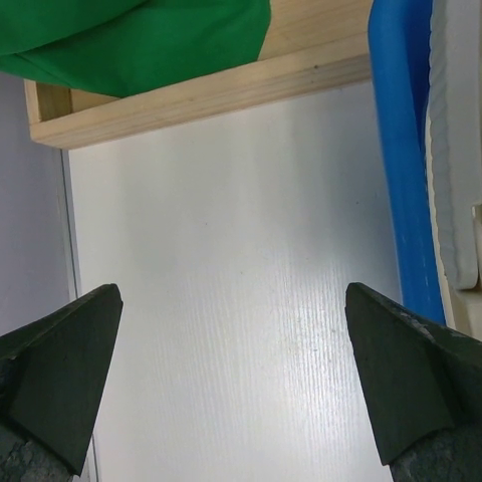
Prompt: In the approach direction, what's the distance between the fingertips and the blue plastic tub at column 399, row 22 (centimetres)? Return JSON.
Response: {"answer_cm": 13.4}

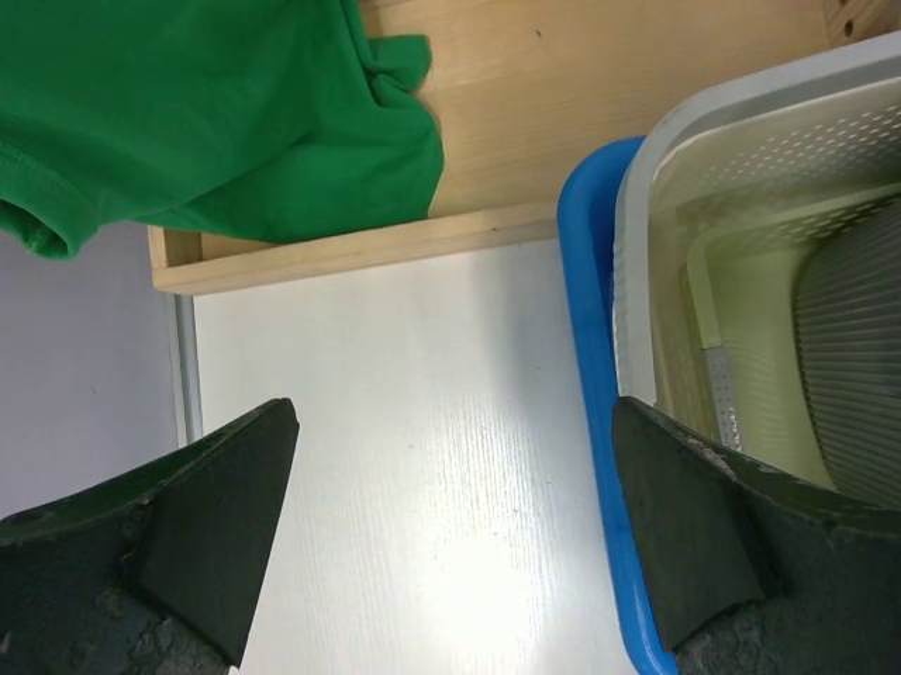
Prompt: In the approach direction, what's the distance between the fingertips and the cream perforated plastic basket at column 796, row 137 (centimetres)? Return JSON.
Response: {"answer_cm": 13.5}

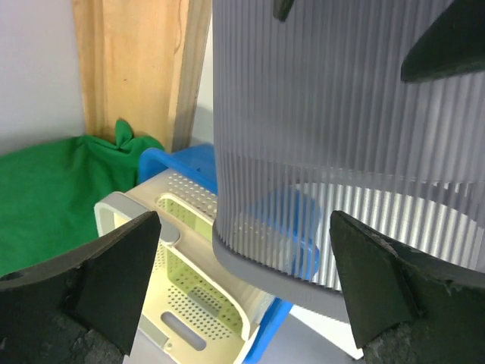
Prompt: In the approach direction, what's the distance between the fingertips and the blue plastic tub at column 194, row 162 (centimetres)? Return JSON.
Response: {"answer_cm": 23.8}

